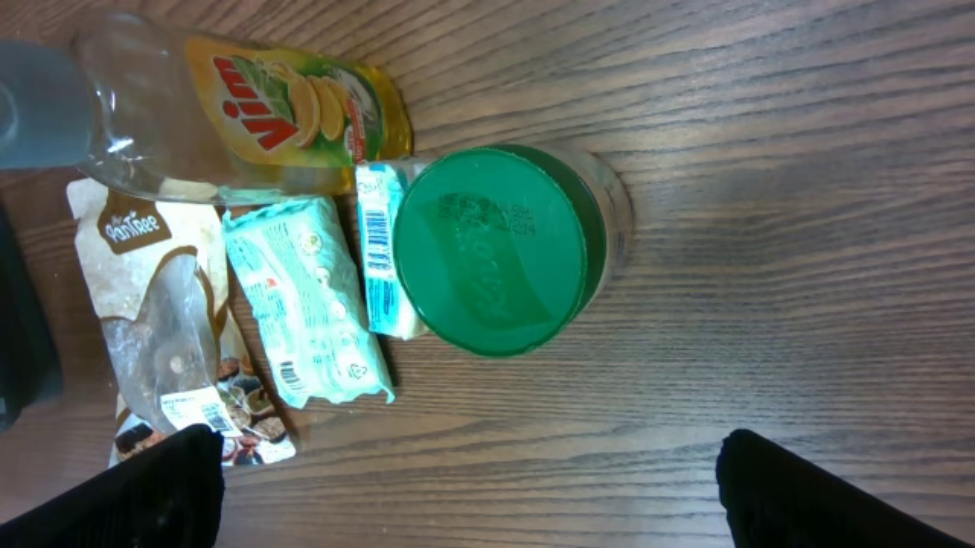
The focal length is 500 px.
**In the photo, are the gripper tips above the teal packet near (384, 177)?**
no

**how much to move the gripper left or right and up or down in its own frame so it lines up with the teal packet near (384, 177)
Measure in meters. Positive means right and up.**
[-0.040, 0.024]

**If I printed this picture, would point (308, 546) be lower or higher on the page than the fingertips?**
lower

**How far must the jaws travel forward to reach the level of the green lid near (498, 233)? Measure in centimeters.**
6.8

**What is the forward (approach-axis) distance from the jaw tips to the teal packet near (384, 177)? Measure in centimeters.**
12.1

